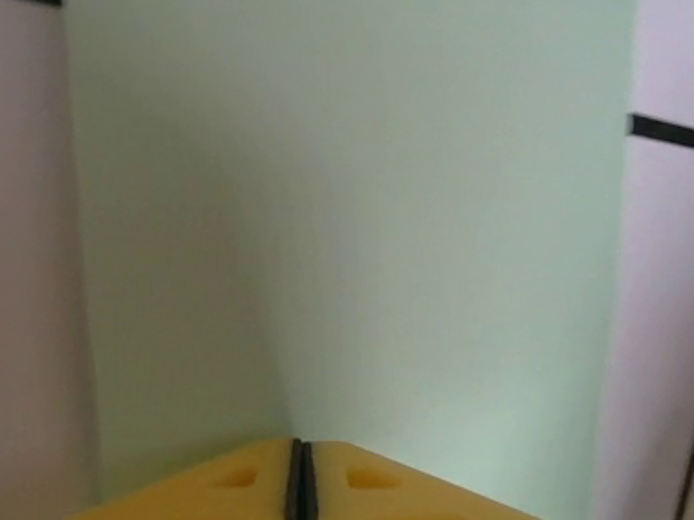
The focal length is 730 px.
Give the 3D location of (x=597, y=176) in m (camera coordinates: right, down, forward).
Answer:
(0.044, -0.015, 0.129)

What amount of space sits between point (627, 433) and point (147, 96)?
0.117 metres

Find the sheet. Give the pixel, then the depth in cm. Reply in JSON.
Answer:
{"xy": [350, 116], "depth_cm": 10.0}

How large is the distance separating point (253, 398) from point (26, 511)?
0.106 feet

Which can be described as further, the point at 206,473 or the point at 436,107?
the point at 436,107

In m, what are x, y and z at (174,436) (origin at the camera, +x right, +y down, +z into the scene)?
(-0.023, 0.024, 0.098)

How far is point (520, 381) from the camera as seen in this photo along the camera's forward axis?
0.432ft

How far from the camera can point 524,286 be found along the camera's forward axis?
0.127m

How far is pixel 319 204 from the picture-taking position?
0.101 metres

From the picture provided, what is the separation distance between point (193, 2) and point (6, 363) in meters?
0.049

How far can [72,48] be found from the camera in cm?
7.9

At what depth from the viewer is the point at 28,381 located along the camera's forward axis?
8.6 centimetres

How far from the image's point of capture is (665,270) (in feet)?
0.478

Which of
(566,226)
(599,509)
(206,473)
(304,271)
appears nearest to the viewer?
(206,473)

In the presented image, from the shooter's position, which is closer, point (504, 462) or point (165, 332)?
point (165, 332)

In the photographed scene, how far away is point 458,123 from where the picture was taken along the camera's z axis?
0.111m

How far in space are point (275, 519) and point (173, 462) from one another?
0.106 feet

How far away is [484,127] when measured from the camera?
11.3cm
